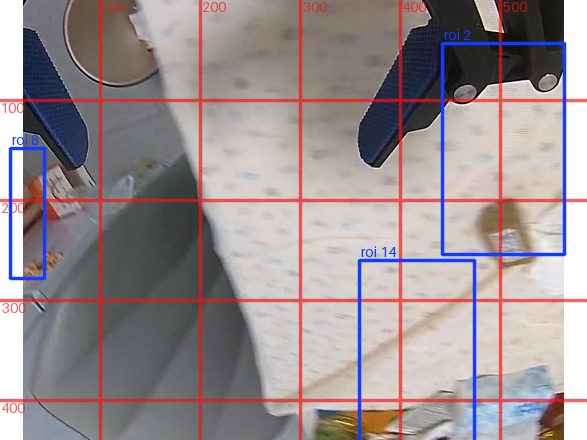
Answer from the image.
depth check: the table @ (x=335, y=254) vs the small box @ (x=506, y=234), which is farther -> The table is further away.
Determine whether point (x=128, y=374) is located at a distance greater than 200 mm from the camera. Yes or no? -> yes
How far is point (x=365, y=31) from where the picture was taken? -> Around 183 mm.
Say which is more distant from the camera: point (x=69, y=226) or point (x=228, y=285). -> point (x=69, y=226)
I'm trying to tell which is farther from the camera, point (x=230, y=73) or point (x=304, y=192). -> Point (x=304, y=192), it's more distant.
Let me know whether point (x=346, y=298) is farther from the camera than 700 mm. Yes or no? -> no
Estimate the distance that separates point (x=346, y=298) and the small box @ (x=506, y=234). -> Close to 162 mm.
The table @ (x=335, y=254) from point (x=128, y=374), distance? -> I'd say 396 mm.
